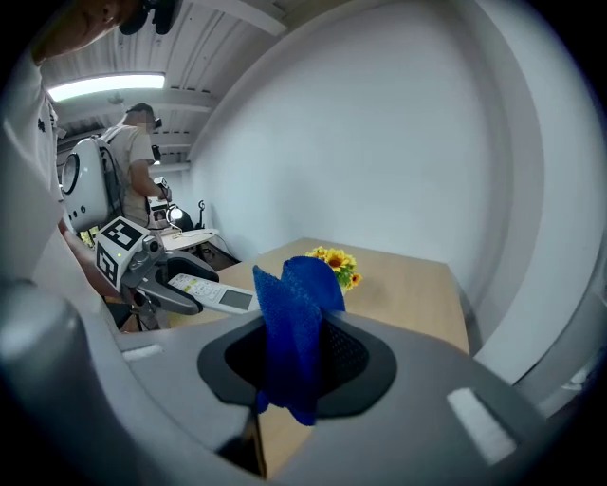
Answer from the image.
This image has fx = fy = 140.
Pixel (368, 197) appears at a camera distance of 78.3 cm.
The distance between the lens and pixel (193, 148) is 251.8 cm.
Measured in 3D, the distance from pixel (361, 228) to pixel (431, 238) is 40.2 cm.
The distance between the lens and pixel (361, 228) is 86.1 cm.
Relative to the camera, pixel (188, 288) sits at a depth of 17.9 cm.
